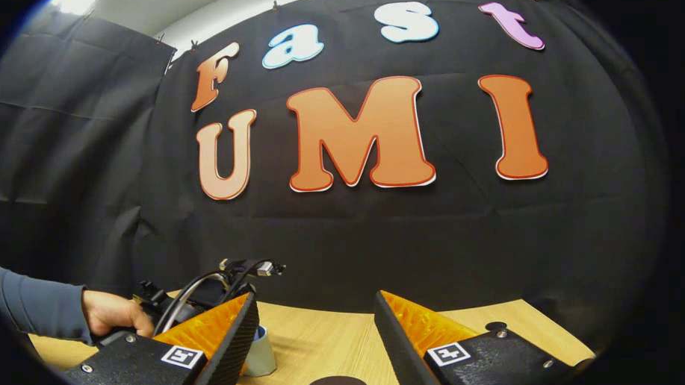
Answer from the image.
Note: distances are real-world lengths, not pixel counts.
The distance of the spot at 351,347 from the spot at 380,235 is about 29.7 cm.
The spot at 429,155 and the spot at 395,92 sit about 20.3 cm from each other.
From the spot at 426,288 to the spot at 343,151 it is 43.2 cm.
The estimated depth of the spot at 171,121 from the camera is 86.1 cm.
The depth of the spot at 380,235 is 55.6 cm.
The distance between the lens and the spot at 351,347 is 39.4 cm.
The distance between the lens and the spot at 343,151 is 58.9 cm.
